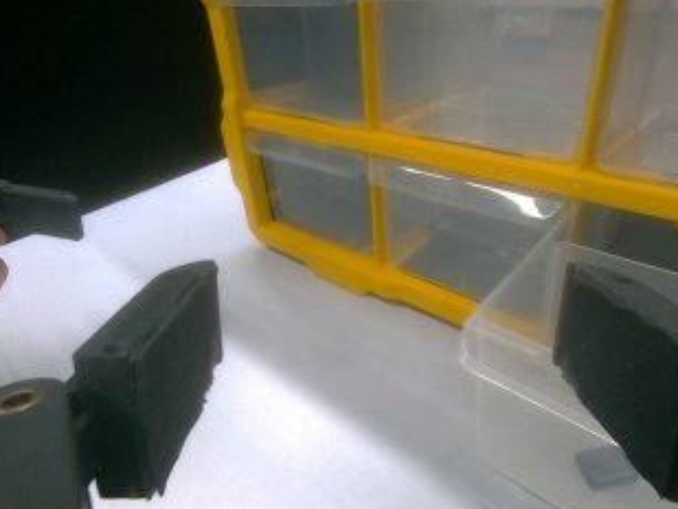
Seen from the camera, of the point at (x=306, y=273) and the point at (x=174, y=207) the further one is the point at (x=174, y=207).
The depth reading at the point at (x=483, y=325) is six inches.
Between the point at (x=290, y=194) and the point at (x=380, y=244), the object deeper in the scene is the point at (x=290, y=194).
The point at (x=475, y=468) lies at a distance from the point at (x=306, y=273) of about eight inches.
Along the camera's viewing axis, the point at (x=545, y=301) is eight inches out.
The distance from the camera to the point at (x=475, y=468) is nine inches.
